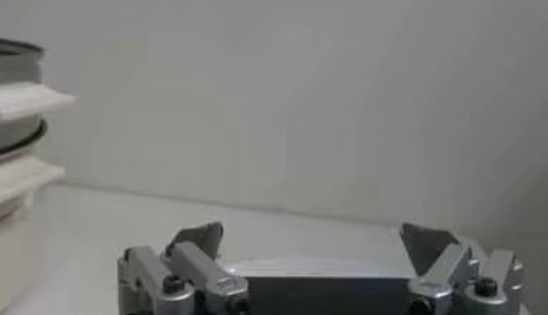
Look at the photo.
<question>What's the spatial distance between pixel (226, 71) and pixel (66, 131), in mm? Leave out the unit.</question>
<answer>256</answer>
<question>What's the spatial distance between pixel (217, 33) and pixel (176, 117), in mm? Leave out the unit.</question>
<answer>133</answer>
<question>What's the spatial distance between pixel (545, 104) and pixel (3, 294), in mm? Leave out the unit.</question>
<answer>648</answer>
<question>I want to know how far pixel (545, 104) is from the camera. Report lengths in mm. Leave out the unit.</question>
<answer>609</answer>
<question>If I'm looking through this camera, how far away is pixel (226, 71), in mm? Leave out the unit.</question>
<answer>651</answer>
<question>In terms of distance to the camera, which is greater: pixel (217, 33) or pixel (3, 294)?</question>
<answer>pixel (217, 33)</answer>
<question>Distance of pixel (176, 117) from the lens, in mm? Leave out the unit.</question>
<answer>674</answer>
<question>In this picture, how far from the camera is pixel (66, 131), in mm? Leave out the unit.</question>
<answer>699</answer>
